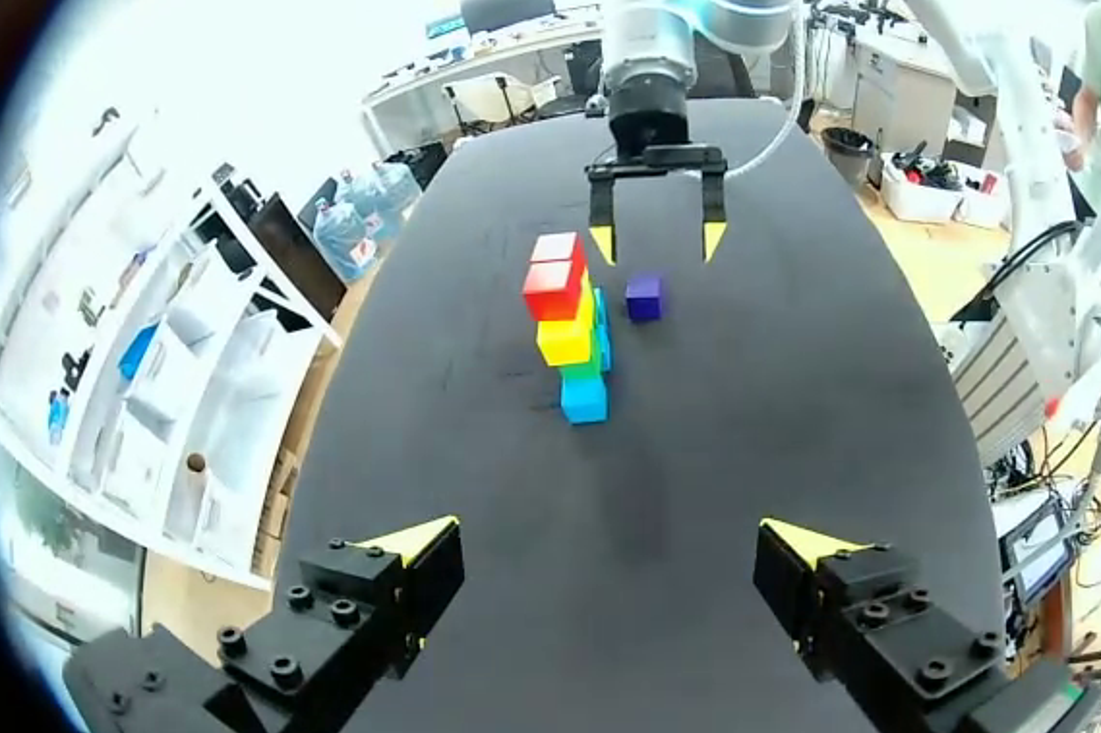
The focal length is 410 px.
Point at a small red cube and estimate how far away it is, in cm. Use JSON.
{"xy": [552, 285], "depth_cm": 25.7}
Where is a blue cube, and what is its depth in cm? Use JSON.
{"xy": [585, 405], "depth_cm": 31.2}
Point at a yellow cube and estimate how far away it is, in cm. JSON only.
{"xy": [564, 339], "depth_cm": 27.1}
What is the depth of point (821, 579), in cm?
7.1
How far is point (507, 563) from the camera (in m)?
0.279
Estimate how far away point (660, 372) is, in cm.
34.9
